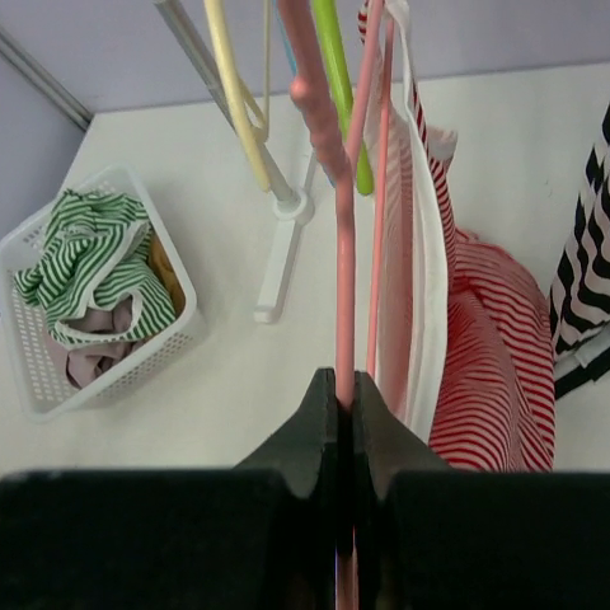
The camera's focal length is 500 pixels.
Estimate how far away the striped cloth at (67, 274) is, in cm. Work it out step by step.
Actual span ≈ 18.0 cm
Opposite edges: (16, 289), (148, 252)
Apparent span = √((148 − 16)² + (289 − 252)²) = 137 px
Distance = focal length × actual span ÷ apparent span = 500 × 18.0 ÷ 137 = 65.7 cm
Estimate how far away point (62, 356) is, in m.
0.665
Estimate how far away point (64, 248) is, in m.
0.655
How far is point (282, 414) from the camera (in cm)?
62.6
